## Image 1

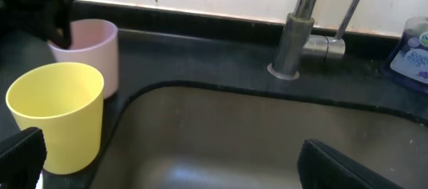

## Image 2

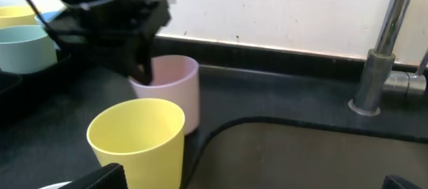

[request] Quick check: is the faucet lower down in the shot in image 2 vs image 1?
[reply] yes
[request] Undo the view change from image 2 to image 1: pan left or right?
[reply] left
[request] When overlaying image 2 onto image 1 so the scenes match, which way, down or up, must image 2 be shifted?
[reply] up
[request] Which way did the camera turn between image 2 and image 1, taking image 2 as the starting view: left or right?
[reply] right
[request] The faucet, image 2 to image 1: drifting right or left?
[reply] left
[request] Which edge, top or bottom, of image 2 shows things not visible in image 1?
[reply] top
